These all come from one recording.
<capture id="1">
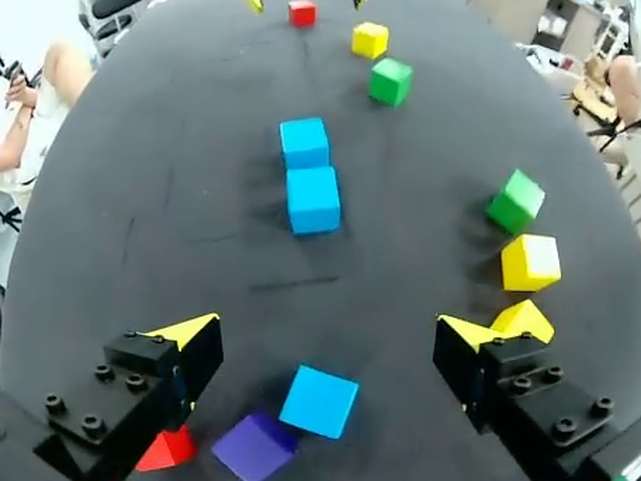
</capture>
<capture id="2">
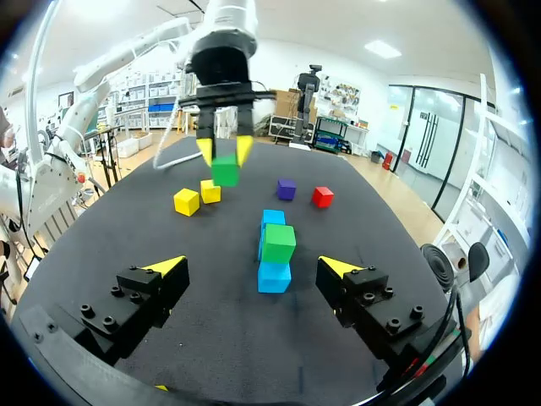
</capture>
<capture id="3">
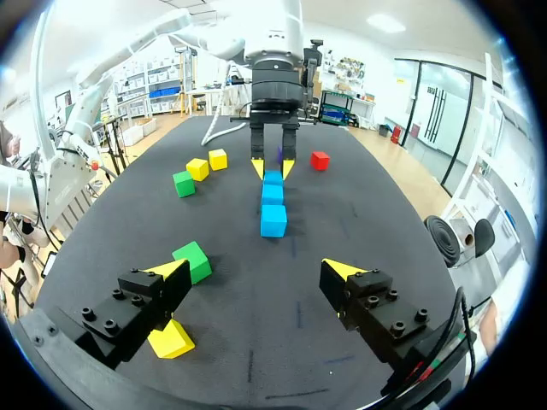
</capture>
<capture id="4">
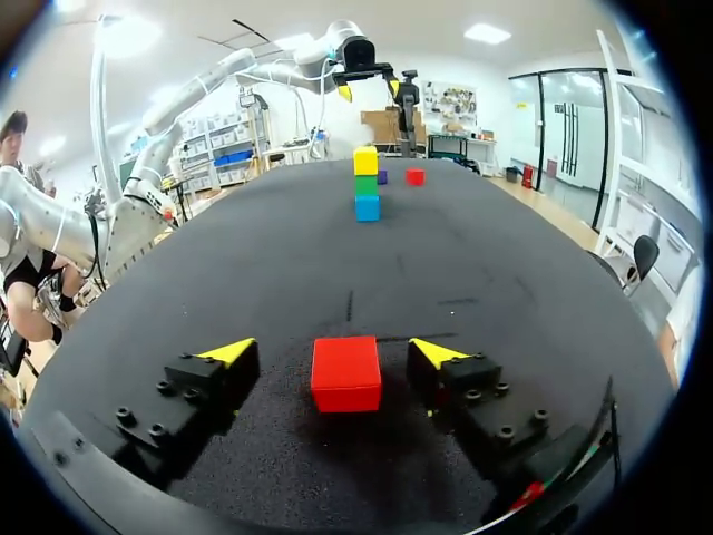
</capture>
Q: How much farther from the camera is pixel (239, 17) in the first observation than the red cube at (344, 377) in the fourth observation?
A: 25.5 cm.
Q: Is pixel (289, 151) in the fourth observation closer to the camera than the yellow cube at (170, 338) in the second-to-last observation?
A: No.
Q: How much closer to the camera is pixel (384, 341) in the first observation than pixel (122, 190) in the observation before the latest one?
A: 11.8 cm.
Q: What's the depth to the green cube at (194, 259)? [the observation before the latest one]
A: 16.5 cm.
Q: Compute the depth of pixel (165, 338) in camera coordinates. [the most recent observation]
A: 14.5 cm.
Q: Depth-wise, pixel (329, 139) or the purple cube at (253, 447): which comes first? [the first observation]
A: The purple cube at (253, 447).
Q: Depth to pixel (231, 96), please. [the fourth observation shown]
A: 356.9 cm.
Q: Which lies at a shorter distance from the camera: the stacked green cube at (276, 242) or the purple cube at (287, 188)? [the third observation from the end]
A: The stacked green cube.
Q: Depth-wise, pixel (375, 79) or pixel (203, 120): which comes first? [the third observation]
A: Pixel (203, 120).
